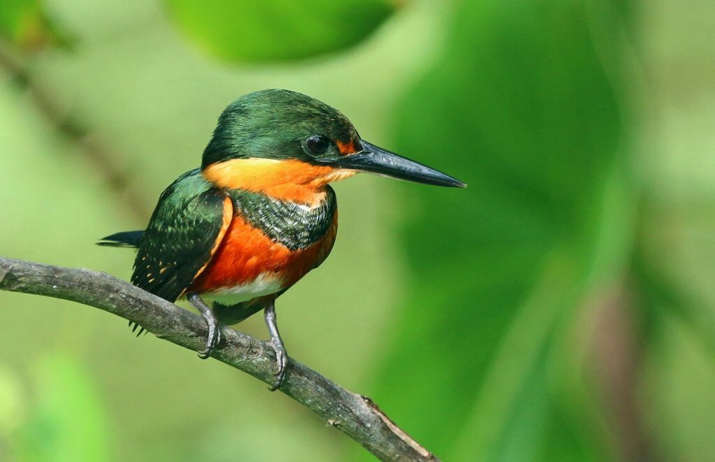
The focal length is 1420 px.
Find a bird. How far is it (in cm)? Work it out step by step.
Location: (258, 212)
Edges: (135, 326), (349, 123)
Span in pixels = sqrt((349 - 135)**2 + (326 - 123)**2) = 295 px
Physical span ~ 6.6 cm
Depth = focal length * physical span / span in pixels = 1420 * 6.6 / 295 = 31.8 cm
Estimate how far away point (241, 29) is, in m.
0.386
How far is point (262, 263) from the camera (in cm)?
31.9
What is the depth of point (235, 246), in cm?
32.1
